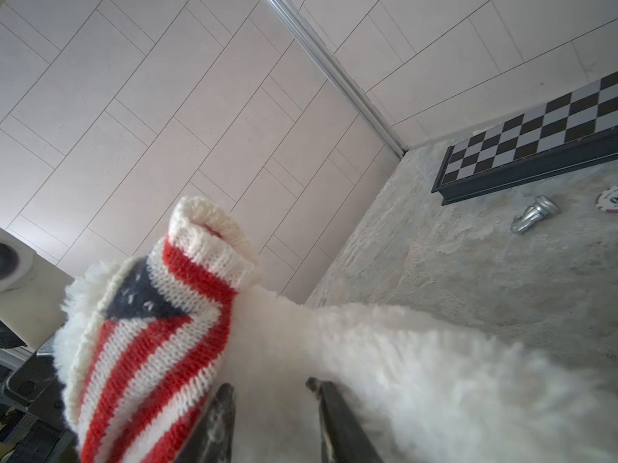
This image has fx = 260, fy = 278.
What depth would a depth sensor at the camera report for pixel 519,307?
around 35.1 cm
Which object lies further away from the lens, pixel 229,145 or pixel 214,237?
pixel 229,145
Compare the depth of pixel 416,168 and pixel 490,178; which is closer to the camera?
pixel 490,178
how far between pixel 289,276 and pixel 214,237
around 68.7 cm
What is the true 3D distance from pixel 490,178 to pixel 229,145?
around 57.1 cm
